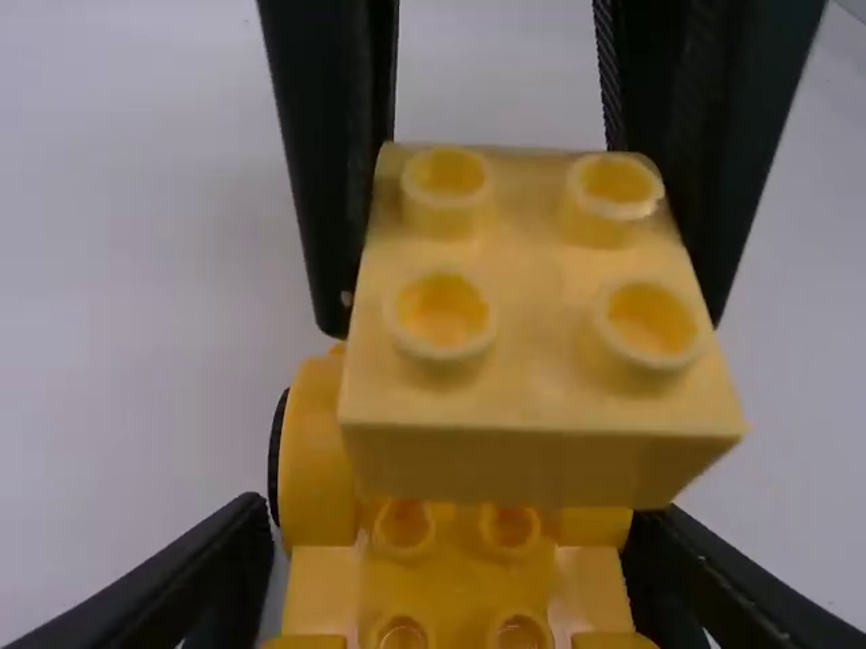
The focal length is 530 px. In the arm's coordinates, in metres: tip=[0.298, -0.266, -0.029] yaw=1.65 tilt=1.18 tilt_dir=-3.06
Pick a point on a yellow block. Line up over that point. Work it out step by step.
Yellow block: at (536, 364)
Going straight down, the gripper lands at: (447, 521)
Error right in the image ≈ 0.008 m
Error up in the image ≈ -0.009 m (as if seen from straight overhead; perspective puts the point's pixel above the landing spot)
Image right, in the arm's axes = (cos(yaw), sin(yaw)) = (cos(1.65), sin(1.65)) = (-0.079, 0.997)
Image up, in the arm's axes = (-sin(yaw), cos(yaw)) = (-0.997, -0.079)
Move = error right × image right + error up × image up = 0.008 × (-0.079, 0.997) + (-0.009) × (-0.997, -0.079) = (0.008, 0.009) m
Goal = tip + move = (0.298, -0.266) + (0.008, 0.009) = (0.306, -0.257) m
Distance to move = √(0.008² + 0.009²) = 0.012 m
Lined up already (within 0.02 m)? 0.012 < 0.02, so yes
